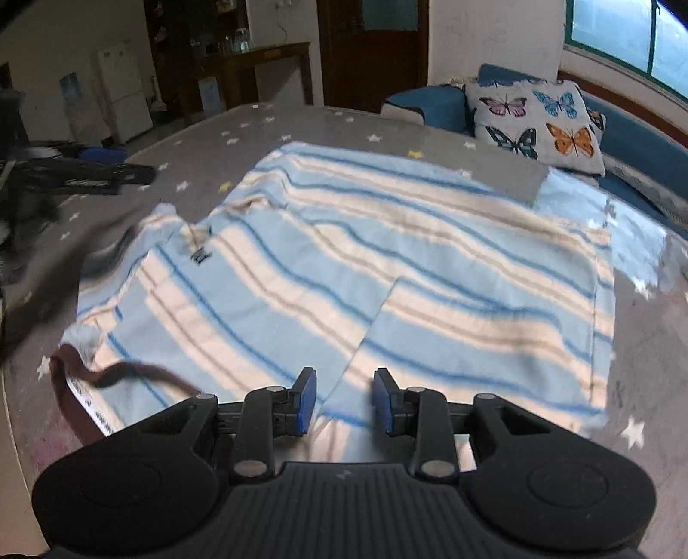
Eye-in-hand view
(1) Point to a brown strap, then give the depth in cm. It may not be in the frame, in which case answer skip.
Solution: column 112, row 374, 17.4 cm
(2) Point to the grey star-patterned table. It may not be in the frame, in which case answer skip.
Solution: column 275, row 125
